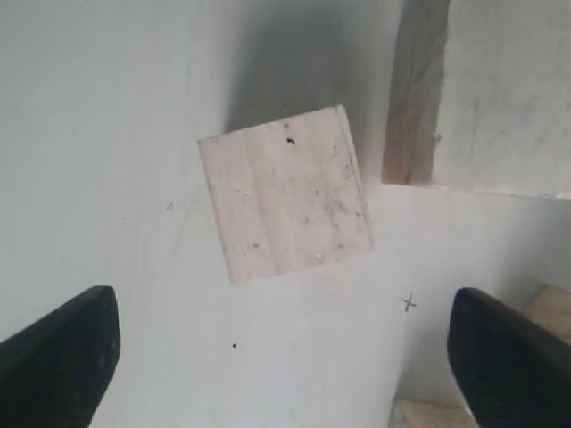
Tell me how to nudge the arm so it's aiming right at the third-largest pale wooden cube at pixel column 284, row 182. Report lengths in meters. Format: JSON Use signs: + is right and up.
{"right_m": 0.001, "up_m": 0.017}

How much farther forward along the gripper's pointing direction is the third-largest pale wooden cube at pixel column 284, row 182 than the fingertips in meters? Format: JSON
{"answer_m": 0.061}

